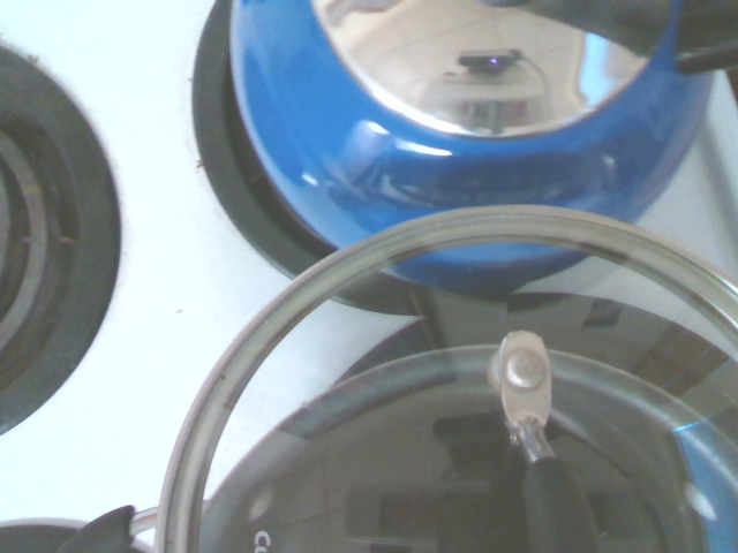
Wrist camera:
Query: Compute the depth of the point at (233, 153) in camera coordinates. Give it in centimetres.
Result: 29.1
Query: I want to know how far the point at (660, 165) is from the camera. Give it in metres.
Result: 0.201
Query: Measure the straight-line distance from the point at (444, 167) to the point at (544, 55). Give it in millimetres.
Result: 37
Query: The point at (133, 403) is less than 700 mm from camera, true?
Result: yes
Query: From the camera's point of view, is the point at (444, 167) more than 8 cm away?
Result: yes
